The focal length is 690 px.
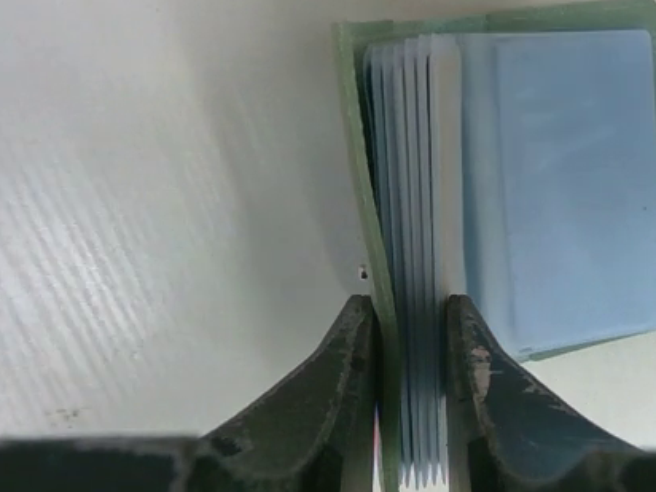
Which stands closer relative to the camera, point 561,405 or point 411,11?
point 561,405

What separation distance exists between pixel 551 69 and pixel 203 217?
4.16 inches

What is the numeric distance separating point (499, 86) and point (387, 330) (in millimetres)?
84

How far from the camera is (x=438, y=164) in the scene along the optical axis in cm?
15.5

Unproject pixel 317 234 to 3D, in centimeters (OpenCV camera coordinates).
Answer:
(-0.2, -0.3, 19.4)

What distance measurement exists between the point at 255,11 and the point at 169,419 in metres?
0.11

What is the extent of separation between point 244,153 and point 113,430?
0.08m

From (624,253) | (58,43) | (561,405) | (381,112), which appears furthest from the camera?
(624,253)

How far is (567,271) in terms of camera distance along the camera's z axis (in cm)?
19.8

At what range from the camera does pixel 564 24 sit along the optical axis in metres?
0.20

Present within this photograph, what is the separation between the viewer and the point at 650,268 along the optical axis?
0.20m

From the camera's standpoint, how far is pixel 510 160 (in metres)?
0.19

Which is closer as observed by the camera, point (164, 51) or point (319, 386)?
point (319, 386)

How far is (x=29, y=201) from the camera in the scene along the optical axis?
182mm

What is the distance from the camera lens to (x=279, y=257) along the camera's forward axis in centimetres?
19.3

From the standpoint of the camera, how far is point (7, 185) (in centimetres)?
18.1

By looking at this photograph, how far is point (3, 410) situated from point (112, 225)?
0.177 ft

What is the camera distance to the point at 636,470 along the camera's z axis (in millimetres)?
31

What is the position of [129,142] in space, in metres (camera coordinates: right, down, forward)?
(-0.050, -0.027, 0.184)

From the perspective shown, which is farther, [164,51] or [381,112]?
[164,51]

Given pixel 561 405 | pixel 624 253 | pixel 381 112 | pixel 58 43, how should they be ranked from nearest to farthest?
1. pixel 561 405
2. pixel 381 112
3. pixel 58 43
4. pixel 624 253

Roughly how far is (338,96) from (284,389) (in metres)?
0.11

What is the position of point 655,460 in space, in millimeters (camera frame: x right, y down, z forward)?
(15, 10, 31)
